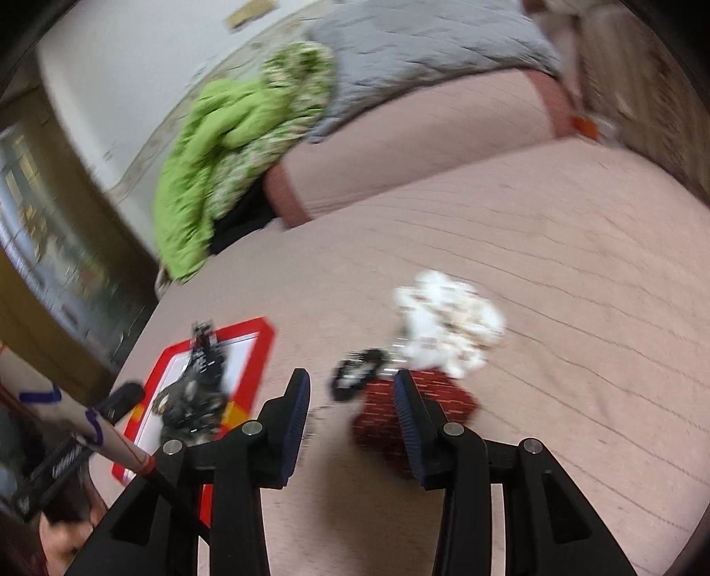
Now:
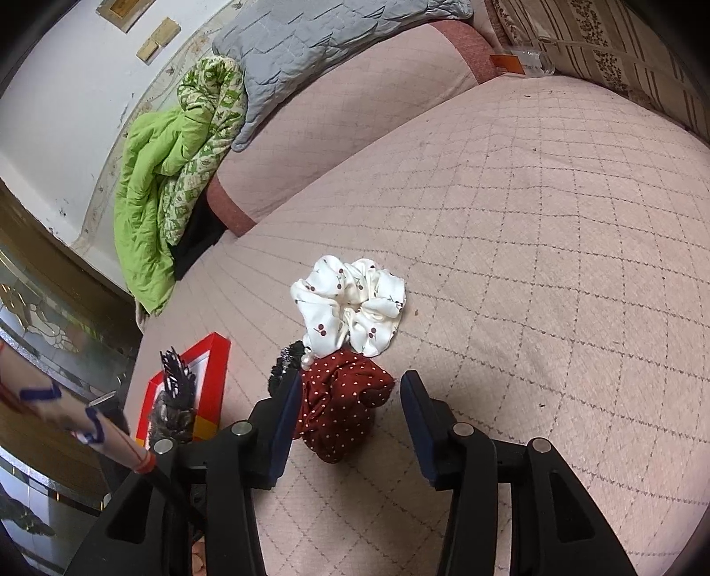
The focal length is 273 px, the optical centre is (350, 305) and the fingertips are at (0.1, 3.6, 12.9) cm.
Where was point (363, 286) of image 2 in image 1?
[463, 310]
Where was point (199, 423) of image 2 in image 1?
[232, 411]
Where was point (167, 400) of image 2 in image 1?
[195, 377]
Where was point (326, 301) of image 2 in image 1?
[430, 315]
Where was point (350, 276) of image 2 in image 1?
[451, 296]
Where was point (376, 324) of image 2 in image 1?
[468, 348]
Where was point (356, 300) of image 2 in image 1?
[455, 321]
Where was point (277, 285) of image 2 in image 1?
[342, 286]
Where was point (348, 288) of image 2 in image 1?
[448, 307]
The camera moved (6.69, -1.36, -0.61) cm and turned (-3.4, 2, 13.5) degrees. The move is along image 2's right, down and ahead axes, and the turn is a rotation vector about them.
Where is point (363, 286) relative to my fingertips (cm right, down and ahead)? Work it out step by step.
Match in image 1: (463, 310)
Lens distortion: too large to triangulate
Depth by eye ≈ 19.7 cm
Right of the camera = (x − centre x) × depth / focal length = (363 − 350) × 19.7 / 273 = 0.9 cm
Down from the camera = (y − centre y) × depth / focal length = (286 − 305) × 19.7 / 273 = -1.4 cm
Offset = (right, down, depth) − fingertips = (0.9, -1.4, 19.7) − (0.1, 3.6, 12.9) = (0.8, -5.0, 6.8) cm
Between the fingers? no
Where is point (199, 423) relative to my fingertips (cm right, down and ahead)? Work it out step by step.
Match in image 1: (232, 411)
Lens distortion: too large to triangulate
Depth by eye ≈ 24.5 cm
Right of the camera ≈ -16.5 cm
Down from the camera ≈ 12.9 cm
Offset = (right, down, depth) − fingertips = (-16.5, 12.9, 24.5) − (0.1, 3.6, 12.9) = (-16.6, 9.3, 11.6) cm
Between the fingers? no
